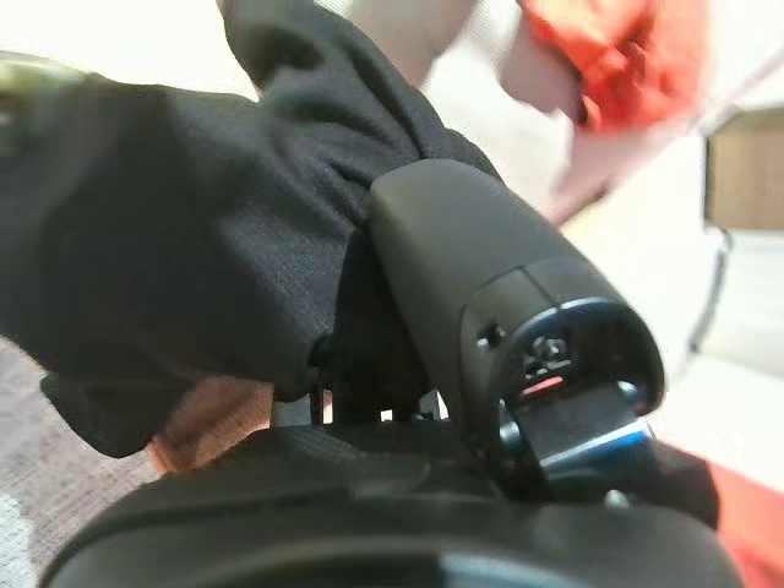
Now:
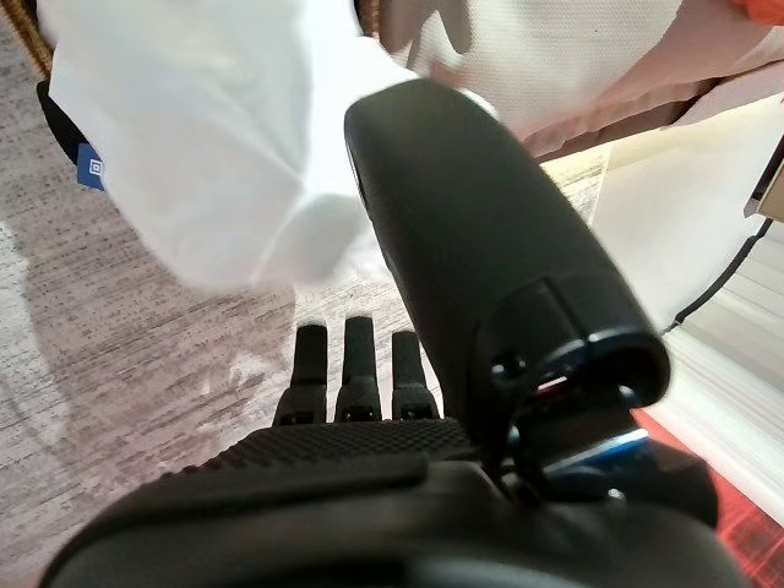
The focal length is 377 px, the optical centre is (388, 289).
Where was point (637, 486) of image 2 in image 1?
on the gripper
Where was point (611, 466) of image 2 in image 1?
on the gripper
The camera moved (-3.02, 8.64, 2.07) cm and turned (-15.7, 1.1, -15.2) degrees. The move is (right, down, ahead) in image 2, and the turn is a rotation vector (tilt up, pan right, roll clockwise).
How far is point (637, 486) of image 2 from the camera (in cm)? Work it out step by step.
In image 1: it moves with the camera, so can't triangulate
Depth by eye ≈ 5.1 cm
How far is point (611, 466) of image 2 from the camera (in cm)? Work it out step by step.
In image 1: it moves with the camera, so can't triangulate
Depth by eye ≈ 5.0 cm
